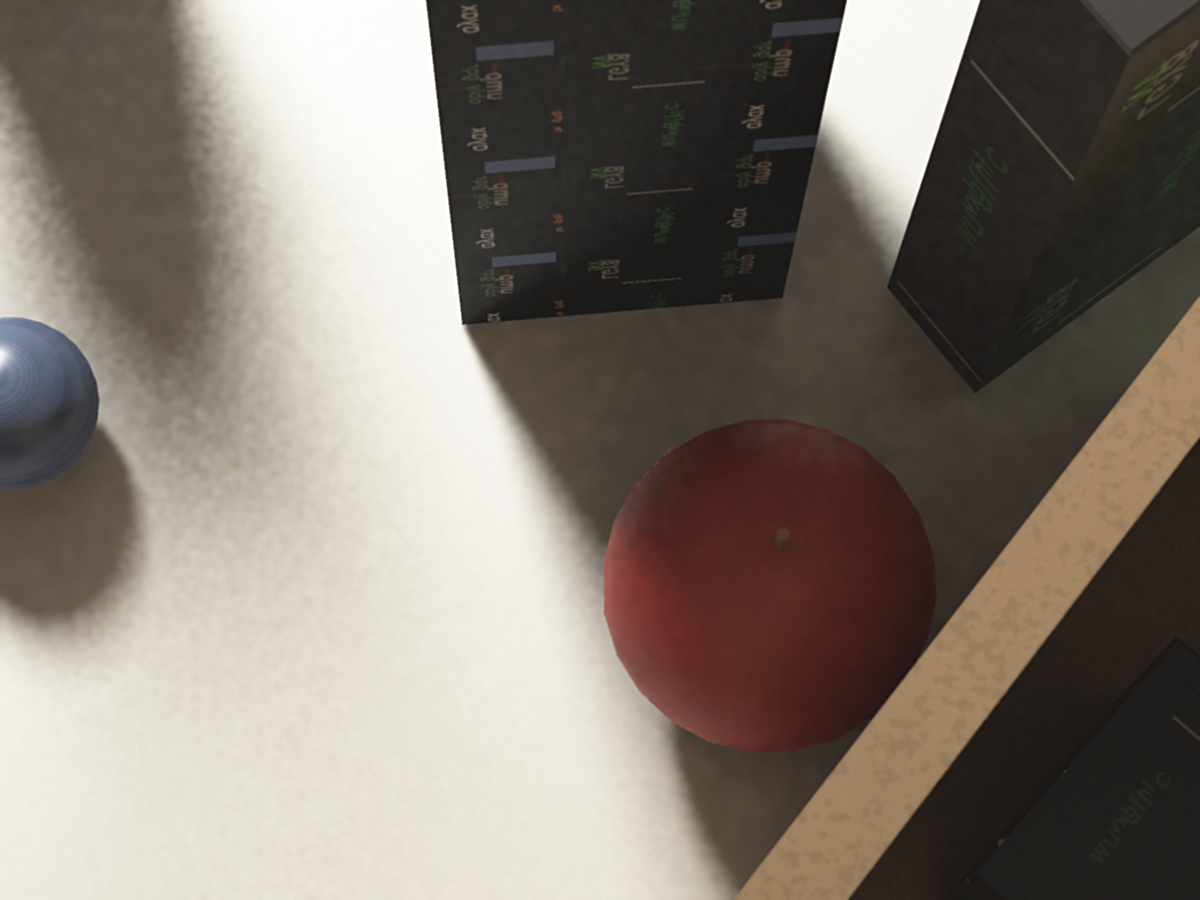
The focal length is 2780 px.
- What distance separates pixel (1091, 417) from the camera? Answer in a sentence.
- Relative to the camera, pixel (1091, 417) sits at a depth of 66.5 cm.
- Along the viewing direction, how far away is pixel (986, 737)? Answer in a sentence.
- Pixel (986, 737) has a depth from the camera of 64.0 cm.
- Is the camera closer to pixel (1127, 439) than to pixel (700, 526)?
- yes
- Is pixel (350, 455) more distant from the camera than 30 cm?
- yes
